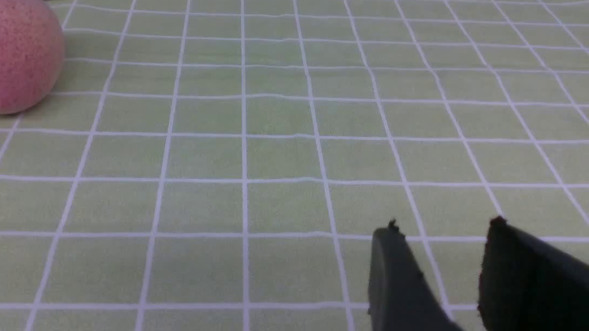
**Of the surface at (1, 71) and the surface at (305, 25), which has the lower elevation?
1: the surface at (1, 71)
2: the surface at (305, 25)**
2: the surface at (305, 25)

